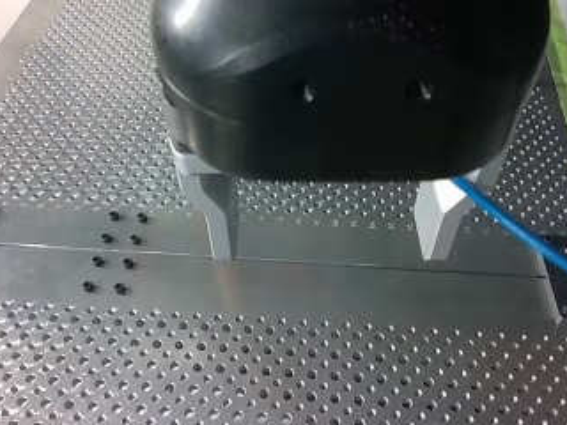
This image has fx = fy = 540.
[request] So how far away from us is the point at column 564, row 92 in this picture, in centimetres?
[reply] 73.0
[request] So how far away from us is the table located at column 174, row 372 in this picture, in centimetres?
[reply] 46.3
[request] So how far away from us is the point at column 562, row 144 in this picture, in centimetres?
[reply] 66.2
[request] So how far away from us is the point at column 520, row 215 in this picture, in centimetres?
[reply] 58.6
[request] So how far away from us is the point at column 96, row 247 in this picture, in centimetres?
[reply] 55.2
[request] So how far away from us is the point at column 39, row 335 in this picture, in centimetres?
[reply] 48.6
